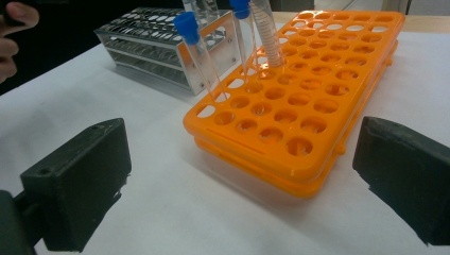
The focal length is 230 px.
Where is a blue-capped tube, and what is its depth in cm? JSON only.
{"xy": [185, 22], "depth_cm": 16.1}
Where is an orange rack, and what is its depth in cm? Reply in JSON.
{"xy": [277, 130], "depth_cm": 17.3}
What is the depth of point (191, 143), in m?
0.25
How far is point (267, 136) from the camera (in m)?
0.18
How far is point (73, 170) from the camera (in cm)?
6.2
